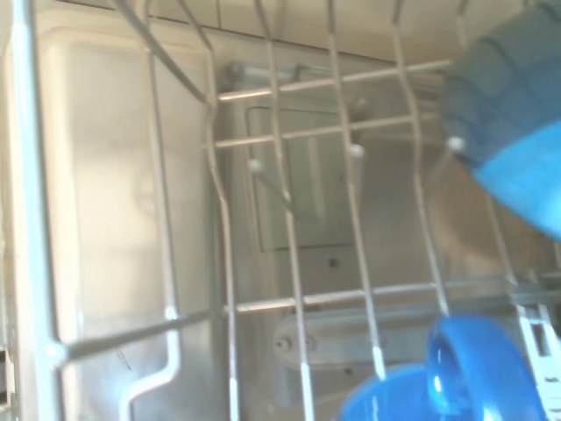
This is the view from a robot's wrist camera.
Question: I'm checking: the spot at (158, 17) further than 0.59m from the camera?
Answer: No.

Question: I'm checking: the spot at (132, 109) further than 0.2m from the camera?
Answer: Yes.

Question: I'm checking: the spot at (132, 163) further than 0.72m from the camera?
Answer: No.

Question: I'm checking: the spot at (404, 341) further than 0.16m from the camera?
Answer: Yes.

Question: I'm checking: the spot at (470, 231) further than 0.3m from the camera?
Answer: Yes.

Question: I'm checking: the spot at (368, 169) further than 0.8m from the camera?
Answer: No.

